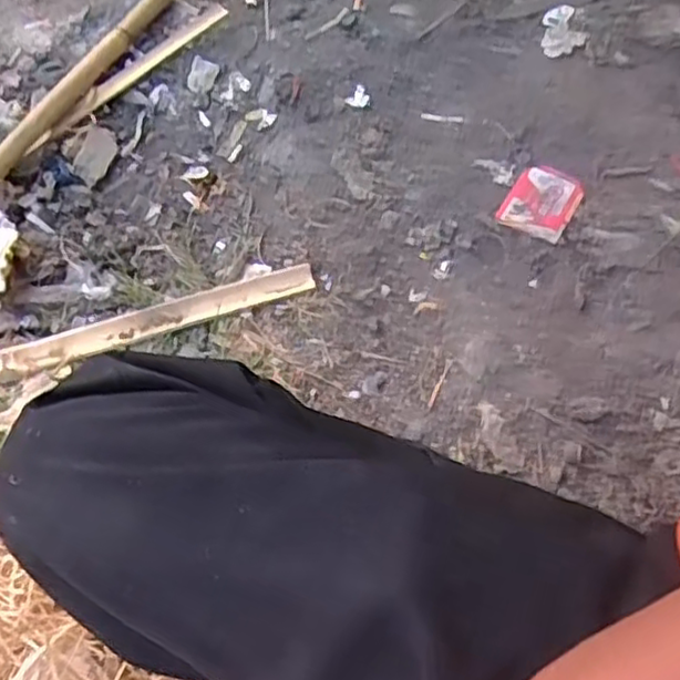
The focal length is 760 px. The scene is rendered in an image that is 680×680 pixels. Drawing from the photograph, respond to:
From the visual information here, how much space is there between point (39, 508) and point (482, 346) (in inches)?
20.40

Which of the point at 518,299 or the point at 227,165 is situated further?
the point at 227,165

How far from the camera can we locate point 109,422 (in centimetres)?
41.2

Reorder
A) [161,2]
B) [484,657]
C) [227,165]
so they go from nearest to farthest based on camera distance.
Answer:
[484,657], [227,165], [161,2]

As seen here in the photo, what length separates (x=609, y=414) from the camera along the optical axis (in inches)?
30.00

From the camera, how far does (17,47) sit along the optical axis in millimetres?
1094

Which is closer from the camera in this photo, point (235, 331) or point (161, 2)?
point (235, 331)

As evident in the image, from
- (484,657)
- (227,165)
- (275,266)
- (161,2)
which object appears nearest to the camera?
(484,657)

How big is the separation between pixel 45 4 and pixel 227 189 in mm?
497

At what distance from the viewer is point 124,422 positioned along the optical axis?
414 mm

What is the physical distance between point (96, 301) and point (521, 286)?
472mm

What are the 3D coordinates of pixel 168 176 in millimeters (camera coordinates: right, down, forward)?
(-216, -206, 957)

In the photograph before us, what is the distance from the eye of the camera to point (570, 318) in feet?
2.704

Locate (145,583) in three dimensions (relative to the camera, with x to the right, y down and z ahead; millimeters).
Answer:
(-96, 120, 380)

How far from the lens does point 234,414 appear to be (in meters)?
0.433

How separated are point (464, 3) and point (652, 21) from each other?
26.3 cm

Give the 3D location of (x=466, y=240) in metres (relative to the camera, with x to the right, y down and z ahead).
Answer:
(0.145, -0.113, 0.868)

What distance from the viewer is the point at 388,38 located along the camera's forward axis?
3.501ft

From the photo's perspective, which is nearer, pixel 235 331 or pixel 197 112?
pixel 235 331

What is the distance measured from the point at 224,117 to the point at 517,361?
510mm

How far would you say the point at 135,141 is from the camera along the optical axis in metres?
0.991

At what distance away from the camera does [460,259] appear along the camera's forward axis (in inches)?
33.75

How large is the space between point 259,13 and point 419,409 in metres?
0.679
